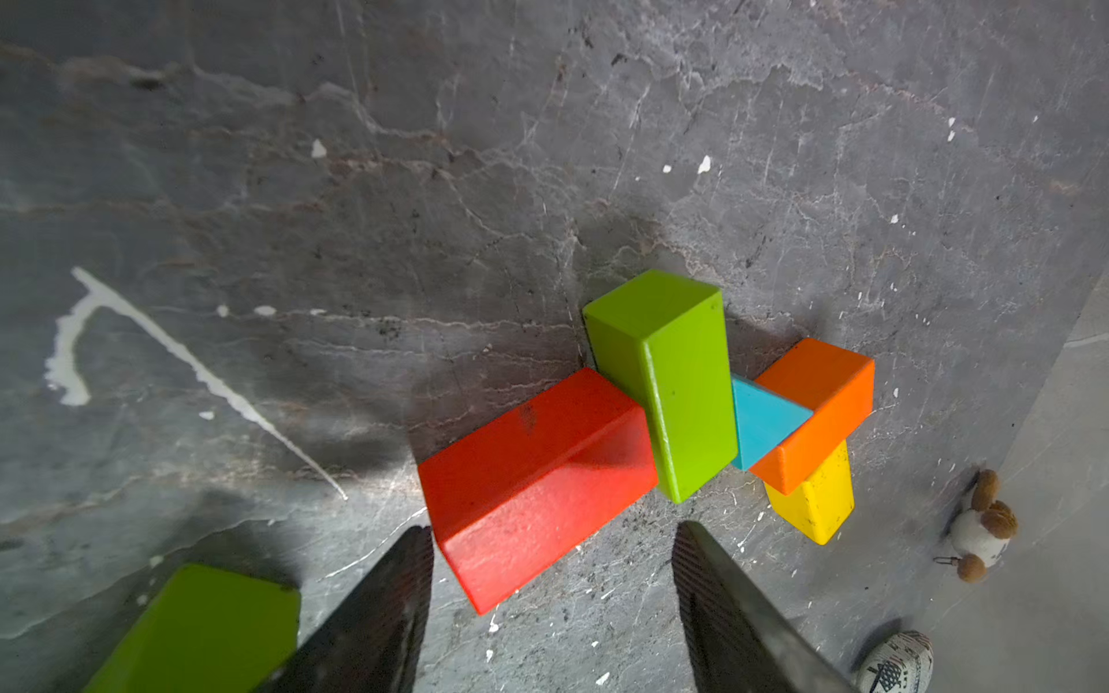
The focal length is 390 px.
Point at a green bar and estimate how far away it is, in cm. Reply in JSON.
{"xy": [652, 323], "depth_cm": 10.1}
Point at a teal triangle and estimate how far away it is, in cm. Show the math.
Pixel: (768, 417)
Endpoints: (737, 466), (773, 392)
Size in the image = sqrt((773 - 737)^2 + (466 - 392)^2) = 82 px
Physical size: about 2.7 cm
Distance = focal length * physical size / size in the image = 390 * 2.7 / 82 = 12.8 cm
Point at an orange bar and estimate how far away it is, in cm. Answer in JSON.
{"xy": [822, 376], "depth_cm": 16.1}
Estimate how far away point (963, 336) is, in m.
0.282
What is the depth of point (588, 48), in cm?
10.0
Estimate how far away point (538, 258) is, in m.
0.110
